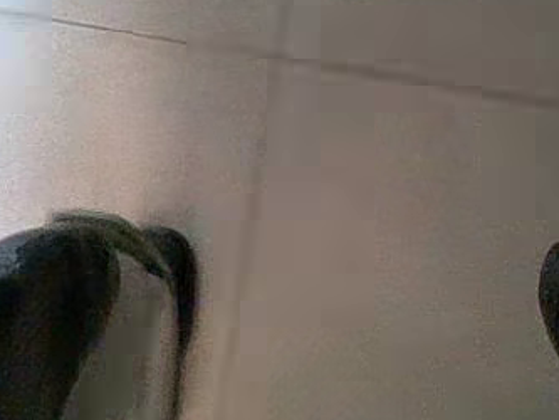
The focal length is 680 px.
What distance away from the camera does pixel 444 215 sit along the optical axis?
61.0cm

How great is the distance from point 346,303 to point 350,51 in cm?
22.3

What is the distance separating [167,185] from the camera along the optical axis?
1.959 ft

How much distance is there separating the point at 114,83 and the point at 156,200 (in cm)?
10.9

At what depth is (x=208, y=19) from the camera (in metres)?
0.59

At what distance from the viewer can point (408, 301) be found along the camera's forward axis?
24.08 inches

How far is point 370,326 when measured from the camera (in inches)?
24.05

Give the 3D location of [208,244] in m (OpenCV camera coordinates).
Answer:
(-0.063, 0.030, 0.601)

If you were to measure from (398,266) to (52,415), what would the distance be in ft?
1.78

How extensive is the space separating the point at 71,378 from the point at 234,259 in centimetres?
50.9

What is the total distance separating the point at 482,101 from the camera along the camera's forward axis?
0.61 meters

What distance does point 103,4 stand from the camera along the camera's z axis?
58.1 centimetres

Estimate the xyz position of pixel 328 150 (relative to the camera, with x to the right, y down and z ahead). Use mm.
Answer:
(43, -53, 602)

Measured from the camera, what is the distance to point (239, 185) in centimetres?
60.0

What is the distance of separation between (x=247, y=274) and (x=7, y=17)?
0.30 metres

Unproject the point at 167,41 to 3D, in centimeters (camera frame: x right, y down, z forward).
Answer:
(-9.9, -14.7, 58.9)

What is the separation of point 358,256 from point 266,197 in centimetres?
9.7

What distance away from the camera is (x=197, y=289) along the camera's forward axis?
60.3 centimetres
